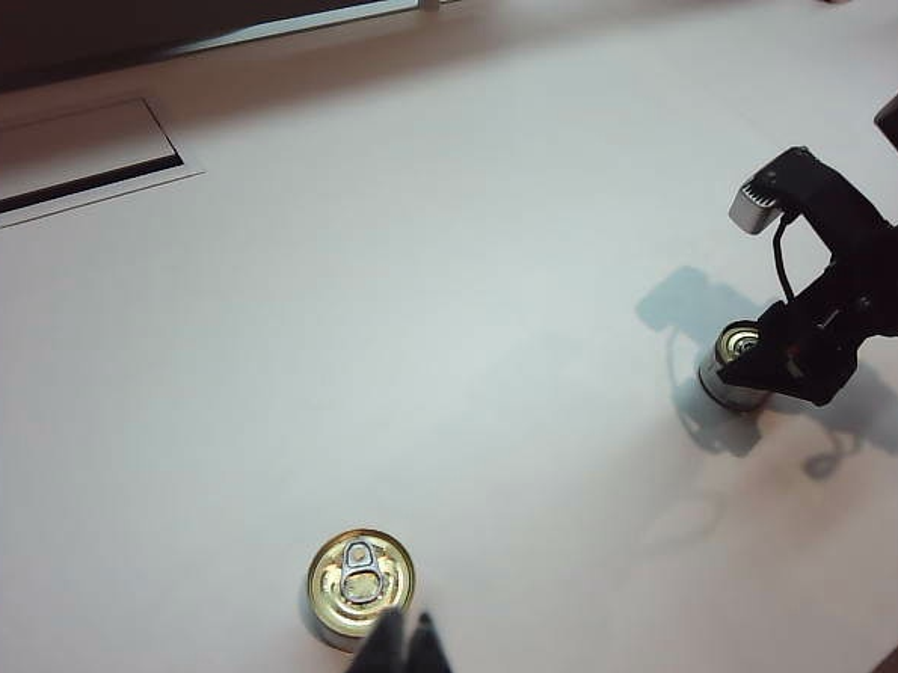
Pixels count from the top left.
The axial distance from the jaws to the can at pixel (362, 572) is 16.4 centimetres.
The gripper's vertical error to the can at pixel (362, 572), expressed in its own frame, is 15.7 centimetres down.
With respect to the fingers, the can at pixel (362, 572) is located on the left.
